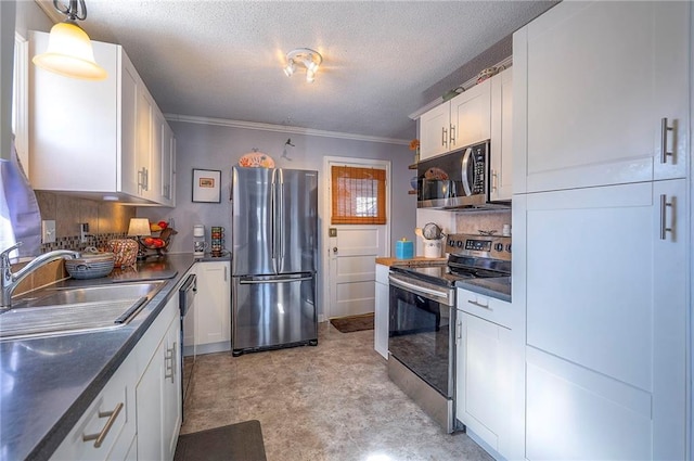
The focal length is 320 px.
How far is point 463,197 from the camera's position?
6.98ft

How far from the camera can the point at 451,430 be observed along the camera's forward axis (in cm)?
189

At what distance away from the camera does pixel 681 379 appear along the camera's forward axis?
0.94 metres

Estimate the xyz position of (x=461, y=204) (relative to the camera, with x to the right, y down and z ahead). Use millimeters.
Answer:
(776, -177, 2154)

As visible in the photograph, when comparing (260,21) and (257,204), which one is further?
(257,204)

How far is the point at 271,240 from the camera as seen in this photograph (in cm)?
310

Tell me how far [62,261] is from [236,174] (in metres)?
1.50

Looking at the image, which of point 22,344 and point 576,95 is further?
point 576,95

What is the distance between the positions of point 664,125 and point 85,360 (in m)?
1.76

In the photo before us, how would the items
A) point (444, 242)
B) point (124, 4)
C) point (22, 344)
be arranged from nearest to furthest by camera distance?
point (22, 344)
point (124, 4)
point (444, 242)

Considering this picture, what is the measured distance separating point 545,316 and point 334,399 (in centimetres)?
155

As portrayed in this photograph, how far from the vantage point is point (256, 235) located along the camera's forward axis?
3.05 metres

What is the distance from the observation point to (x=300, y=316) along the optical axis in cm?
321

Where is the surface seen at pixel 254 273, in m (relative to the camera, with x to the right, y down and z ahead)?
(-0.89, 0.42, 3.05)

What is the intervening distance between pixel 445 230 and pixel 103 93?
256cm

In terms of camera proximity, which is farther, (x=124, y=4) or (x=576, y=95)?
(x=124, y=4)

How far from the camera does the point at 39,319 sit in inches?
45.7

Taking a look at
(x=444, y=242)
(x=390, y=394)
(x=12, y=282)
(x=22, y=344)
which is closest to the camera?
(x=22, y=344)

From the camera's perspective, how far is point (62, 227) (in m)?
1.84

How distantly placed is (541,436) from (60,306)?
82.7 inches

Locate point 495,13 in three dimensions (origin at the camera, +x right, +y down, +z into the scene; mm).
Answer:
(817, -1198, 1754)

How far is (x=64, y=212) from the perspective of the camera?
1.88 metres

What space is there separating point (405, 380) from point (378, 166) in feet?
9.41
